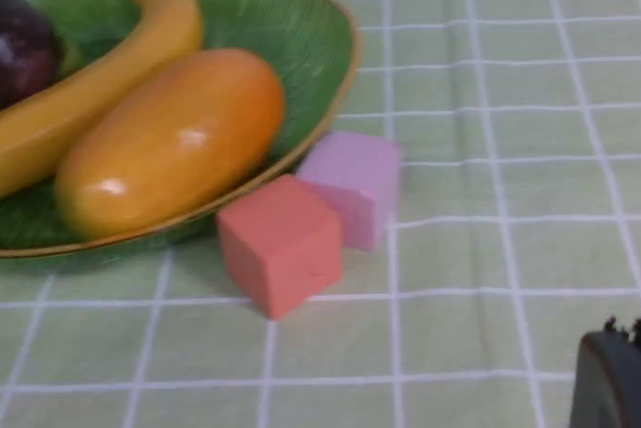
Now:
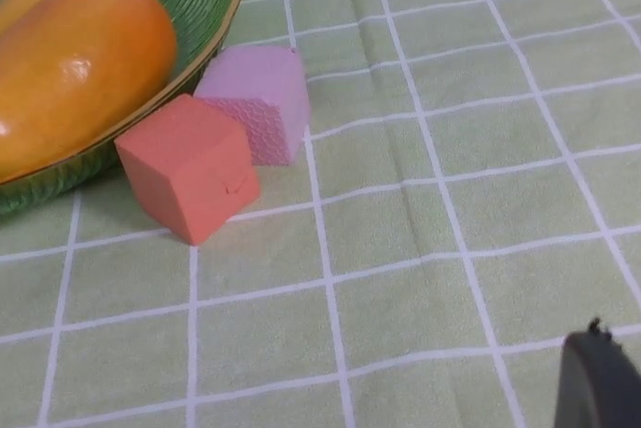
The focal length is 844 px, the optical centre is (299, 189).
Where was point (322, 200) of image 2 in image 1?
[399, 293]
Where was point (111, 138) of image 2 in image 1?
[215, 210]
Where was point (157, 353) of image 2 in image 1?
[229, 425]
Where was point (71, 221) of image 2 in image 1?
[160, 275]
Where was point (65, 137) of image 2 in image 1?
[170, 200]
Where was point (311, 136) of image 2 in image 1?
[395, 224]
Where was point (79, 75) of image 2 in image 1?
[195, 146]
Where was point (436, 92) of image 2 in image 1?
[522, 199]
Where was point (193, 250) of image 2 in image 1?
[272, 325]
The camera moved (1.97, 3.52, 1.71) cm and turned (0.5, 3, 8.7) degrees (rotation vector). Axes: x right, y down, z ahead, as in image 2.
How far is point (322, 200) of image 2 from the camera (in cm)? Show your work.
Same point in image 1: (399, 293)
Lens distortion: small
With the camera's turn undone = (399, 293) rotated by (-0.5, -3, -8.7) degrees = (370, 287)
Parallax in y = 287 − 200 = 87 px
Pixels from centre = 287 − 189 = 98 px
Depth = (focal length × move down − pixels from centre × move ahead) / parallax = (844 × 3.52 − 98 × 1.71) / 87 = (2970.88 − 167.58) / 87 = 2803.3 / 87 = 32.2 cm
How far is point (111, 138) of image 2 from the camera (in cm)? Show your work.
Same point in image 1: (215, 210)
Lens distortion: small
With the camera's turn undone = (215, 210) rotated by (-0.5, -3, -8.7) degrees = (175, 233)
Parallax in y = 233 − 138 = 95 px
Pixels from centre = 233 − 189 = 44 px
Depth = (focal length × move down − pixels from centre × move ahead) / parallax = (844 × 3.52 − 44 × 1.71) / 95 = (2970.88 − 75.24) / 95 = 2895.64 / 95 = 30.5 cm
